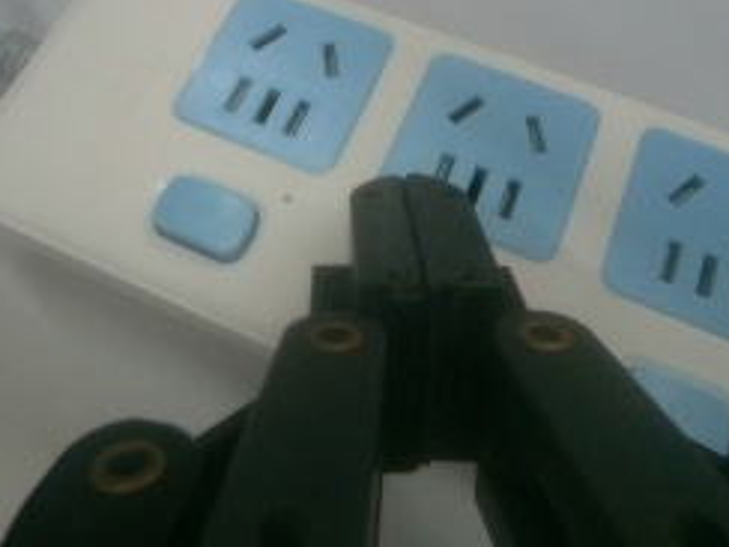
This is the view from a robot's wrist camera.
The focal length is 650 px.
Q1. The blue switch located at (204, 213) — depth (inches)? Use a full sentence.
A1. The distance from the camera to the blue switch located at (204, 213) comes out to 4.6in.

Q2. How long is the blue switch located at (204, 213) at its longest point (inches)? Answer in a sentence.
A2. At full length, the blue switch located at (204, 213) measures close to 0.7in.

Q3. The blue switch located at (204, 213) less wide than 1in? Return a boolean.
A3. true

Q4. If you stretched a string from the power strip located at (222, 94) straight to the blue switch located at (204, 213), how long would it be (inches)? Answer in a sentence.
A4. The actual distance between the power strip located at (222, 94) and the blue switch located at (204, 213) is close to 1.0in.

